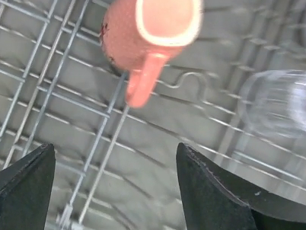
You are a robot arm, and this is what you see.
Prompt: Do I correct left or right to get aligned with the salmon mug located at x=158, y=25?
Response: Right, that's it.

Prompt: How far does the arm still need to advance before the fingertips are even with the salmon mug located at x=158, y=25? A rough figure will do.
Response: That'd be 8cm.

